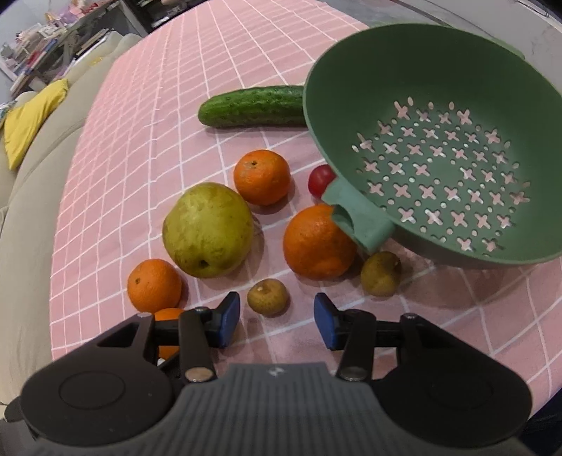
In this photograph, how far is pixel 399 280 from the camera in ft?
0.472

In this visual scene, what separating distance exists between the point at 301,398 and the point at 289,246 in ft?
0.369

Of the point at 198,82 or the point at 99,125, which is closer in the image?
the point at 198,82

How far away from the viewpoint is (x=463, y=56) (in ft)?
0.463

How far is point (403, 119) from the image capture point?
20.1 cm

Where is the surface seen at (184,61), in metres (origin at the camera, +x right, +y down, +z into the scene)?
(-0.179, -0.332, 0.395)

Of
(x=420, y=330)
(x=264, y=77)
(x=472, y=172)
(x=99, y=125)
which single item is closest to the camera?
(x=420, y=330)

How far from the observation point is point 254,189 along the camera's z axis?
0.186 meters

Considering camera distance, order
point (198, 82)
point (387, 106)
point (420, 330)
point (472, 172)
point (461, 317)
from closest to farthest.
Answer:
point (420, 330) < point (461, 317) < point (472, 172) < point (387, 106) < point (198, 82)

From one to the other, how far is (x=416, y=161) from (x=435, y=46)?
110 mm

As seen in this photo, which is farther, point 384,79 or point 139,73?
point 139,73

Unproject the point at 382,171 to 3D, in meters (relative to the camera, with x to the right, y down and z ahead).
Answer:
(0.081, -0.052, 0.192)

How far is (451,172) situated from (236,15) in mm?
578

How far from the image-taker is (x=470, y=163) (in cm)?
16.9

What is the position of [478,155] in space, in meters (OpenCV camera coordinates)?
(0.170, -0.069, 0.169)

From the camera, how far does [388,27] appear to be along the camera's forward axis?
150 millimetres

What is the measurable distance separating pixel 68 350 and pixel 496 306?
0.447 m

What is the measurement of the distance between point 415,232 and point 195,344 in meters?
0.084

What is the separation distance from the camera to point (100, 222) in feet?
0.944

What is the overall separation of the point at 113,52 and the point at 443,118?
4.702ft

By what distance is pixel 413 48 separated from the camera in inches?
6.29

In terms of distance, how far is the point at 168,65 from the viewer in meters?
0.415
